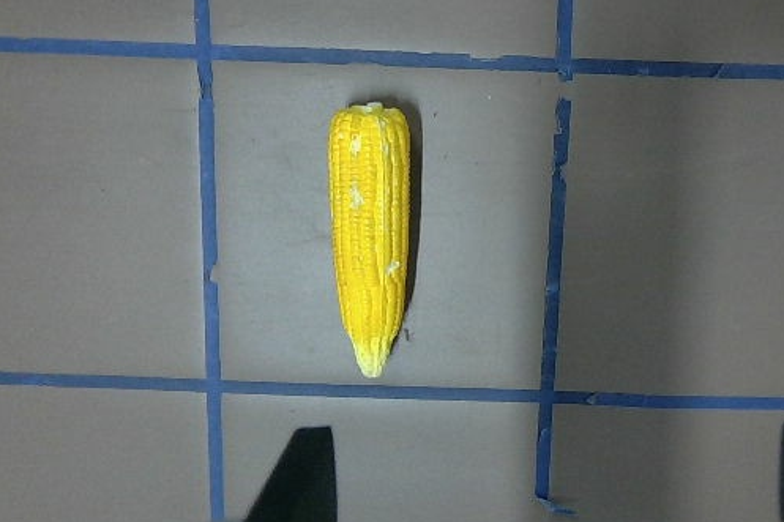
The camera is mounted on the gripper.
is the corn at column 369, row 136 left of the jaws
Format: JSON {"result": true}
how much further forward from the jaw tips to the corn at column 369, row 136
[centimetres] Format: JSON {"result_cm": 29.1}
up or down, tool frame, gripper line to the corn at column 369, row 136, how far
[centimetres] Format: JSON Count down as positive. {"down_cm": -5.1}
